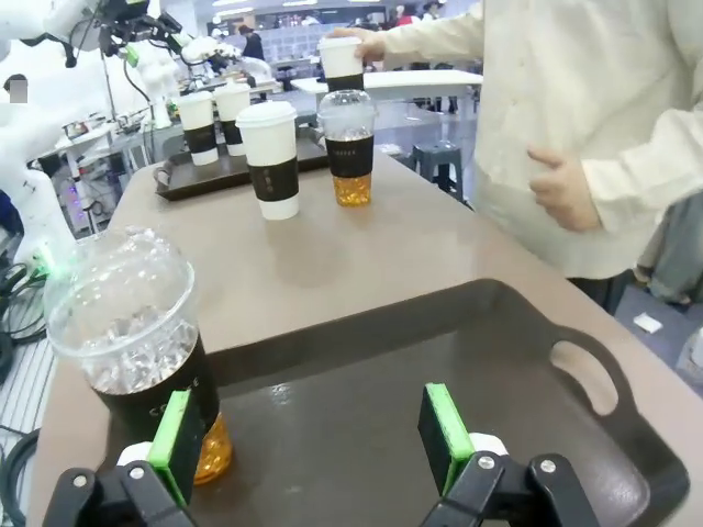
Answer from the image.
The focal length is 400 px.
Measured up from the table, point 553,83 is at 21 centimeters.
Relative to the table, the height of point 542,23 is 29 centimeters.
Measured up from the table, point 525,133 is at 12 centimeters.
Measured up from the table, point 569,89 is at 20 centimeters.
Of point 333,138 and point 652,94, point 333,138 is lower.
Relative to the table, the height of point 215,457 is 3 centimeters.
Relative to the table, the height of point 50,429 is 0 centimeters.
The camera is 26 centimeters above the table.
